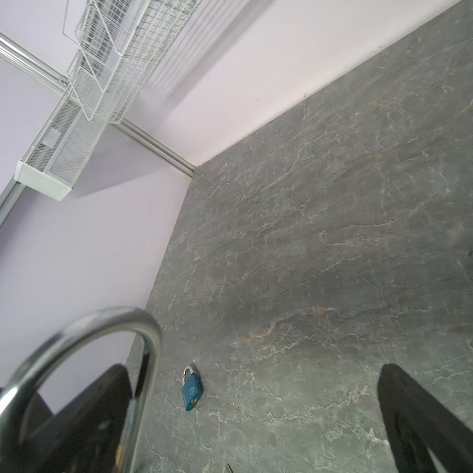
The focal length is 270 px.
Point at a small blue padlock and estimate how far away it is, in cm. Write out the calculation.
Pixel: (192, 391)
Opposite edges: (187, 366), (195, 405)
Span in the image = sqrt((195 - 187)^2 + (405 - 366)^2) = 40 px
True span: about 6.7 cm
Depth = focal length * true span / span in the image = 270 * 6.7 / 40 = 45.2 cm
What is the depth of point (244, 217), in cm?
55.0
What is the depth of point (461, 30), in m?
0.344
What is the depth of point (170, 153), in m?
0.908
